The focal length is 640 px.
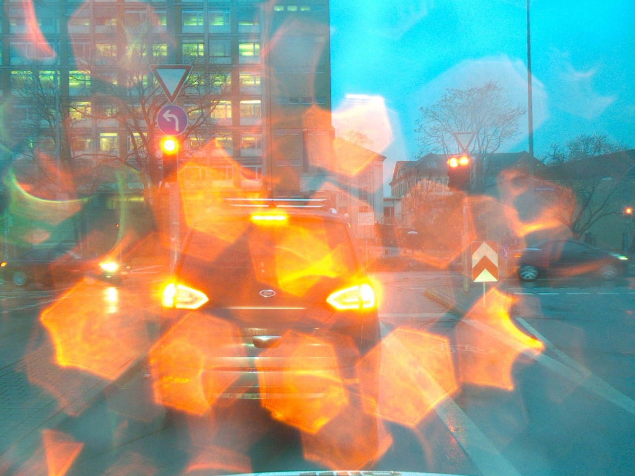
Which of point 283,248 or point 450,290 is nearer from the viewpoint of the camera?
point 283,248

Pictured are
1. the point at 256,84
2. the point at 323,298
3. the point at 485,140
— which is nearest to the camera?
the point at 323,298

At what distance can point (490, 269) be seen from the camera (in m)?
12.5

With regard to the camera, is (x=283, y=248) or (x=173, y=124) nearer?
(x=283, y=248)

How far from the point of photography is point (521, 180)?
1524cm

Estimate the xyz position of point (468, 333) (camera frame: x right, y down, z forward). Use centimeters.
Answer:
(291, 177, 1240)

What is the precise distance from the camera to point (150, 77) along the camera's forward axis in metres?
12.4

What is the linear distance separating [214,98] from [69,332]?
5092 millimetres

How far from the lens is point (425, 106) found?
50.9 feet

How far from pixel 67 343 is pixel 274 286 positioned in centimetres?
473

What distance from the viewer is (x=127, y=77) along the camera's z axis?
12225 millimetres

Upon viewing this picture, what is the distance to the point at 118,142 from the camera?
1230 cm

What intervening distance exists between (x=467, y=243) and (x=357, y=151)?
14.3 feet

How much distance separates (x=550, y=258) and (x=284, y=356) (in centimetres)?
888

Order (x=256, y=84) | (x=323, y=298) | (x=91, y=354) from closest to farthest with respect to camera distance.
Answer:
1. (x=323, y=298)
2. (x=91, y=354)
3. (x=256, y=84)

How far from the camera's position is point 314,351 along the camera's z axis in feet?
15.3

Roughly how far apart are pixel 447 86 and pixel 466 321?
584 cm

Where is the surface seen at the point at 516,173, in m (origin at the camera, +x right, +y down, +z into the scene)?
(4.75, -1.47, 15.27)

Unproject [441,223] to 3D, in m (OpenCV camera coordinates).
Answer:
(2.44, -0.28, 12.66)

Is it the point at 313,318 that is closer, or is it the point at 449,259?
the point at 313,318

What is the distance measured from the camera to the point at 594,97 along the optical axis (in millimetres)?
11758

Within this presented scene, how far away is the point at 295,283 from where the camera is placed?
184 inches

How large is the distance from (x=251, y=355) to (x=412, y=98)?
12.0 metres
